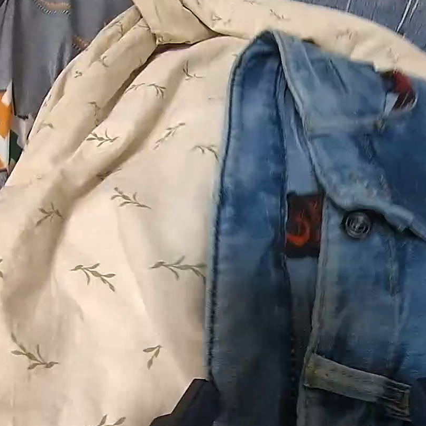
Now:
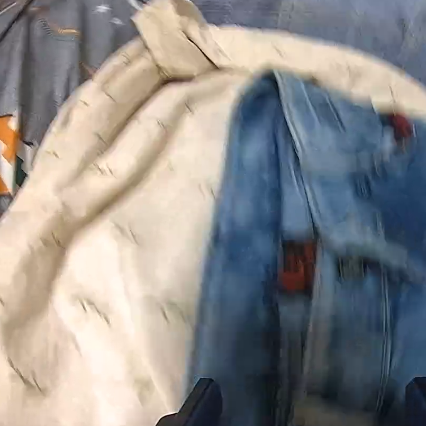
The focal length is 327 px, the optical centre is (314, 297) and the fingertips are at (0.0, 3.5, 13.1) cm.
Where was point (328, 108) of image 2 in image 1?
[329, 69]
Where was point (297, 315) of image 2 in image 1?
[303, 272]
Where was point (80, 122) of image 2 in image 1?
[75, 92]
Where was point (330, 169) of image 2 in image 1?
[333, 128]
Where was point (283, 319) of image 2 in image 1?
[290, 276]
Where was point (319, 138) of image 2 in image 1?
[321, 98]
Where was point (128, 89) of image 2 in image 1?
[123, 57]
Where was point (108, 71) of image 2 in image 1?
[102, 41]
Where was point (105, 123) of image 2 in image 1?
[101, 91]
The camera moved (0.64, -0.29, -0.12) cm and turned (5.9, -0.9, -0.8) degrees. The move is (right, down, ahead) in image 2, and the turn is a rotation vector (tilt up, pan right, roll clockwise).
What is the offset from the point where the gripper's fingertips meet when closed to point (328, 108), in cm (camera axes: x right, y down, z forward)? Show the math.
Match in image 1: (329, 69)
Lens distortion: too large to triangulate
Depth by eye ≈ 20.0 cm
Right of the camera ≈ 0.9 cm
Down from the camera ≈ -13.2 cm
From the fingertips = (right, down, depth) - fingertips = (0.9, -13.2, 20.0) - (0.0, 3.5, 13.1) = (0.9, -16.7, 6.9) cm
Would the fingertips close on that exact spot? no
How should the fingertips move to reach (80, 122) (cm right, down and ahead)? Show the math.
Match in image 1: (75, 92)
Lens distortion: too large to triangulate
Depth by eye ≈ 14.8 cm
Right of the camera ≈ -15.3 cm
Down from the camera ≈ -11.4 cm
From the fingertips = (right, down, depth) - fingertips = (-15.3, -11.4, 14.8) - (0.0, 3.5, 13.1) = (-15.3, -14.9, 1.7) cm
Would the fingertips close on that exact spot? no
